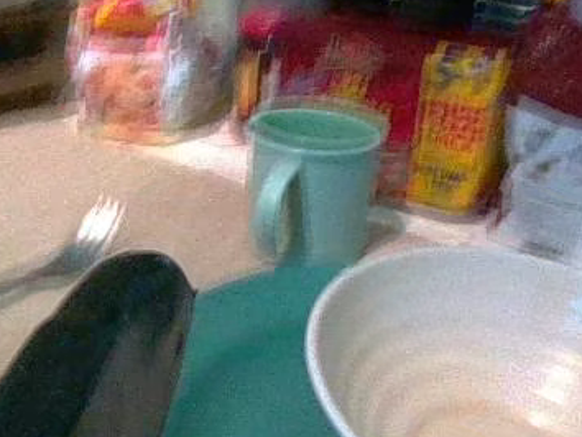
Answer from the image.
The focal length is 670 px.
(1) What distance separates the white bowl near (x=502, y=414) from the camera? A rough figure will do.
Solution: 26 cm
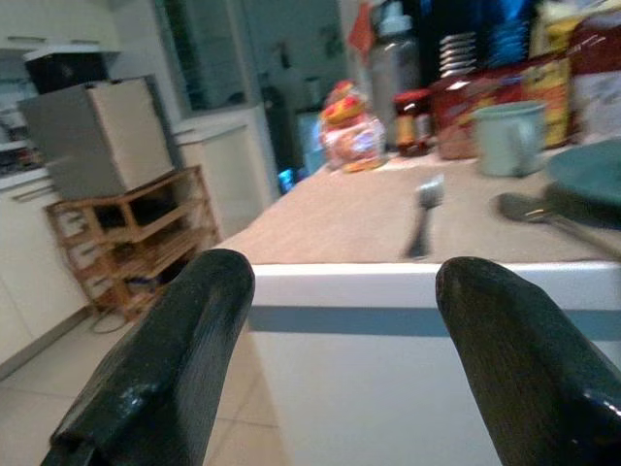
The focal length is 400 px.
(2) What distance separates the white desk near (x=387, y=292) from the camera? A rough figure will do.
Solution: 33 cm
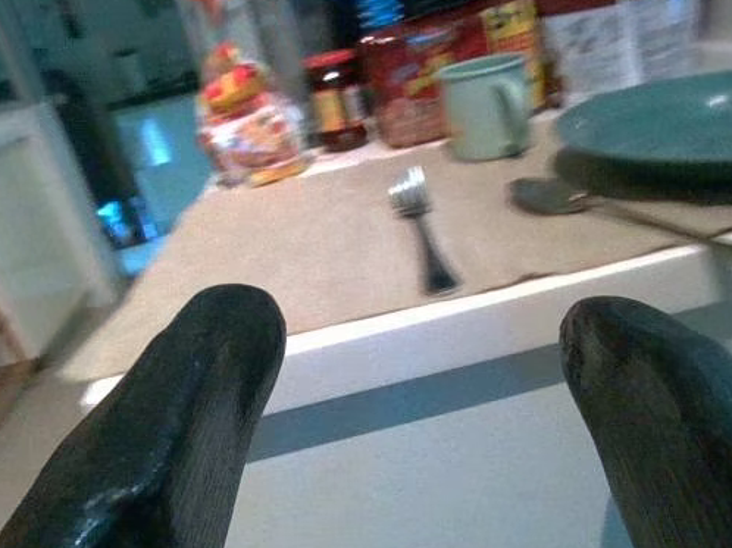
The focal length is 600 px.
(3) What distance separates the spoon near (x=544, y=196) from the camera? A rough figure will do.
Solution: 40 cm
